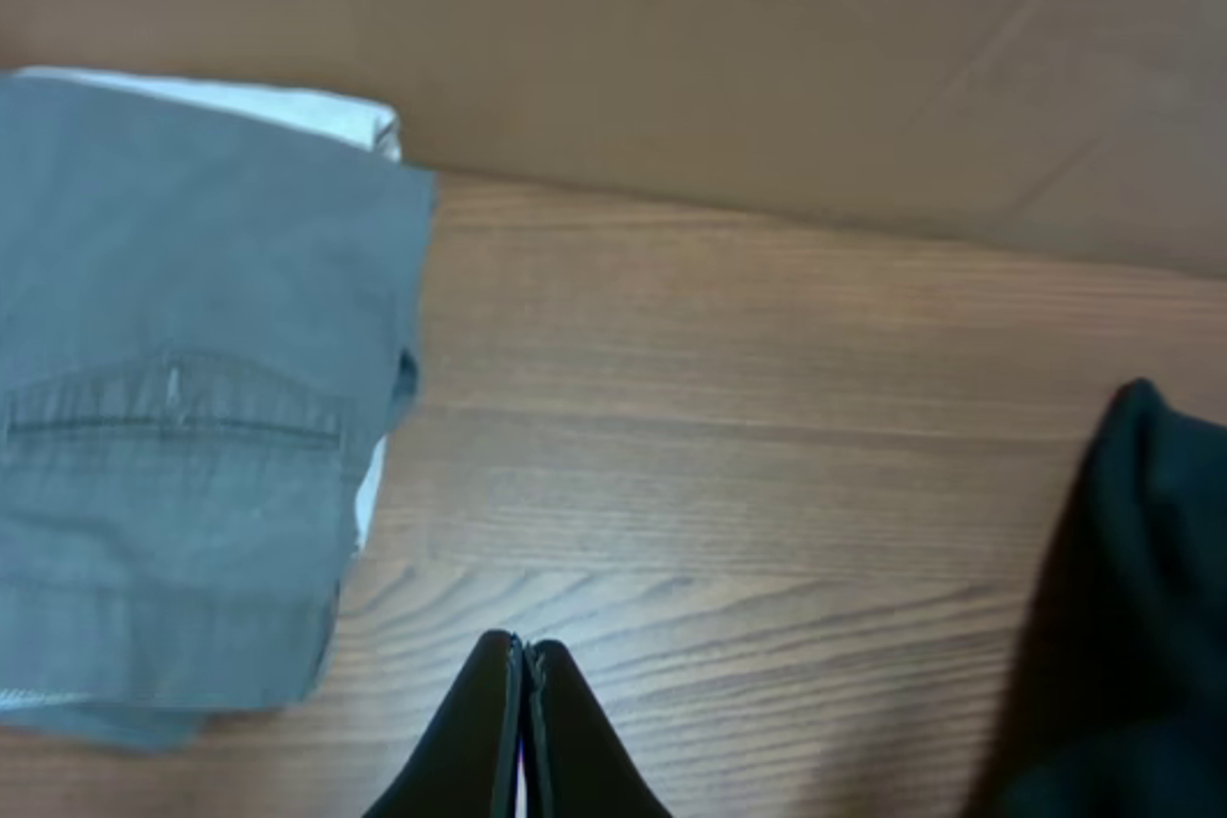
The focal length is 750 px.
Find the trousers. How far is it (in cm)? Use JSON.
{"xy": [88, 382], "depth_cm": 28.7}
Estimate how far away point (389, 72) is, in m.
0.406
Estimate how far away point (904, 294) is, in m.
0.519
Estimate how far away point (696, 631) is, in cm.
38.9
